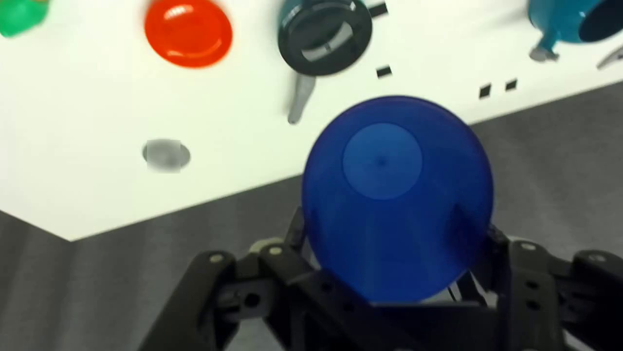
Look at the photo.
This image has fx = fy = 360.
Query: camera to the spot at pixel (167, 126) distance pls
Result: ~56.1 centimeters
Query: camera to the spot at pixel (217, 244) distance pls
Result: ~126.8 centimeters
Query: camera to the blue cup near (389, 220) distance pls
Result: ~15.1 centimeters
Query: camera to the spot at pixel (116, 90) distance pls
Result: ~48.8 centimeters
